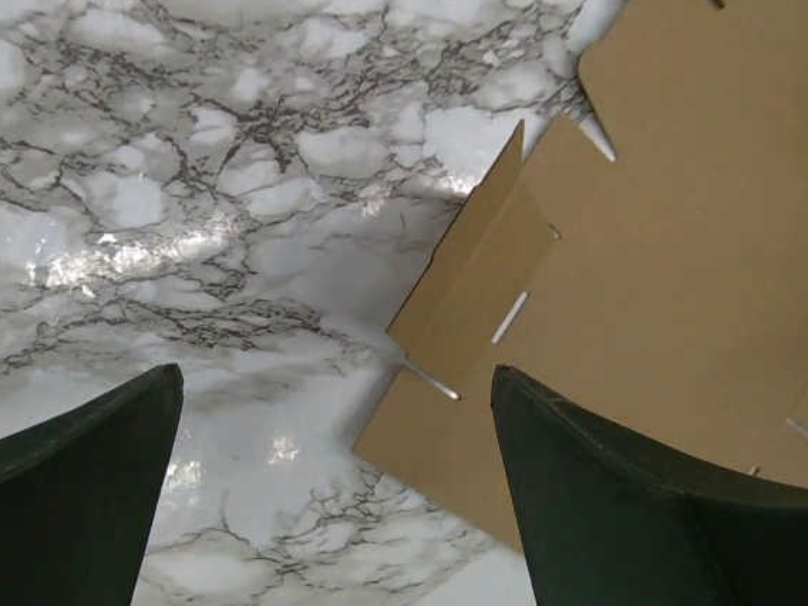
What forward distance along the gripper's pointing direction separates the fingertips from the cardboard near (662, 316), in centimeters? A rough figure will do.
~10 cm
